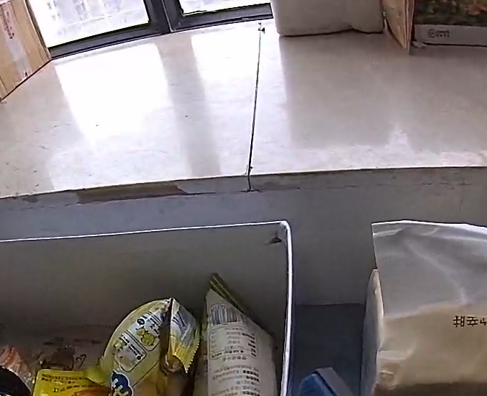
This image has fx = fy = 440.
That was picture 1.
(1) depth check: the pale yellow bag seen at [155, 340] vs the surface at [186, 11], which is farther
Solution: surface at [186, 11]
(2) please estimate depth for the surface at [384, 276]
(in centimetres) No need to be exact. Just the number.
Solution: 25
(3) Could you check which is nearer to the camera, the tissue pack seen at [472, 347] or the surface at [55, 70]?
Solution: tissue pack seen at [472, 347]
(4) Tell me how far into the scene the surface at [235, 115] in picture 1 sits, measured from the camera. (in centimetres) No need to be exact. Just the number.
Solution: 41
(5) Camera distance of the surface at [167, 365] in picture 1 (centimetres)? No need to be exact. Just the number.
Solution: 25
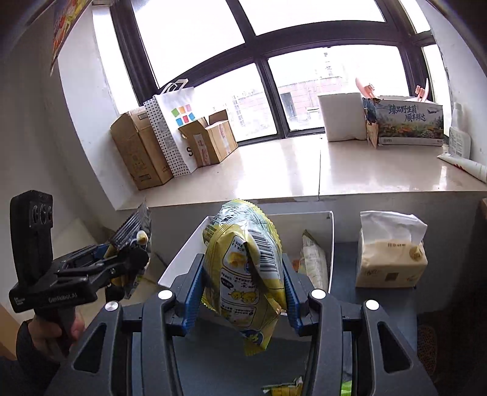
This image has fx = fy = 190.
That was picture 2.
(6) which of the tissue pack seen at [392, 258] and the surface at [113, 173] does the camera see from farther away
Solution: surface at [113, 173]
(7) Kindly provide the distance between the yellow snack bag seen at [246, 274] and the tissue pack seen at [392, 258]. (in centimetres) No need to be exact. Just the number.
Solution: 29
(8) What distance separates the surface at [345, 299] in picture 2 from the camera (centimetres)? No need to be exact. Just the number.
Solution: 28
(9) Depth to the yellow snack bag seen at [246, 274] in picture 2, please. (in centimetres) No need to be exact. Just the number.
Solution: 9
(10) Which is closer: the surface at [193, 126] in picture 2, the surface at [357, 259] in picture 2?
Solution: surface at [357, 259] in picture 2
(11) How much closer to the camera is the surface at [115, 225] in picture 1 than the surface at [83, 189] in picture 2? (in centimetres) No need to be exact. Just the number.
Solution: 53
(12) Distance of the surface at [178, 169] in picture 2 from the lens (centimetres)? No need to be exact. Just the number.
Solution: 82
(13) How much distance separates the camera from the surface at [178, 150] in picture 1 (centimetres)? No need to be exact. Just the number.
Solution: 37
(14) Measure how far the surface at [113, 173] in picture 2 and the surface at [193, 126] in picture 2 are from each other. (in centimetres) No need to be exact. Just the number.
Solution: 48
